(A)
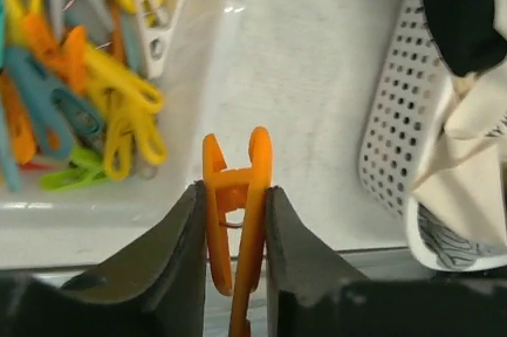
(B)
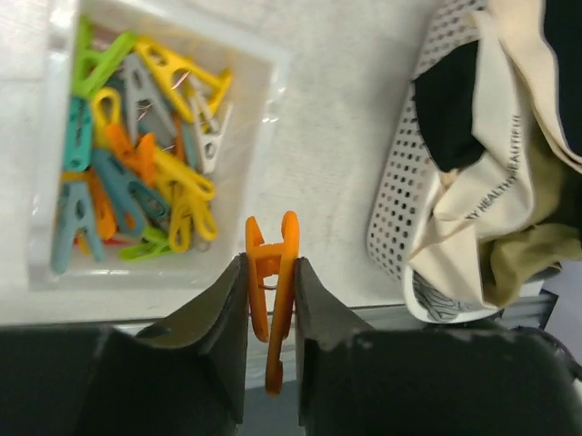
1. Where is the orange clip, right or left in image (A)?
left
